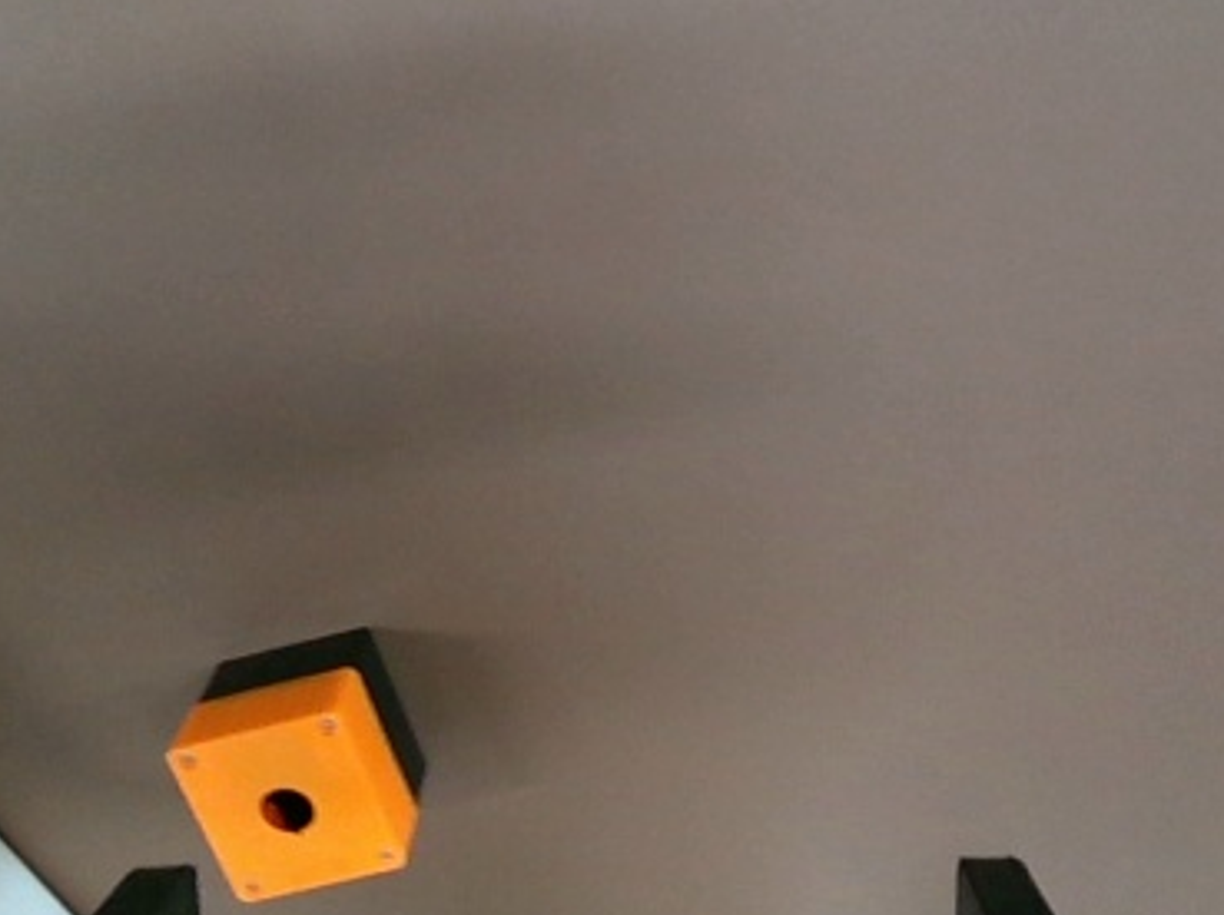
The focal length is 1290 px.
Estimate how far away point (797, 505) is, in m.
0.526
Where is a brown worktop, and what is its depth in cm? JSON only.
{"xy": [923, 111], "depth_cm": 46.7}
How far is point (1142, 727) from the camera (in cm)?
56.9
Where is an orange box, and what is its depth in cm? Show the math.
Position in the image: (296, 770)
Endpoints: (186, 797), (415, 740)
Apparent size = √((415 - 186)² + (797 - 740)²) = 236 px
Real size ≈ 9.4 cm
Depth = focal length × real size / apparent size = 1290 × 9.4 / 236 = 51.4 cm
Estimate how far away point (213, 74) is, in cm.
46.0
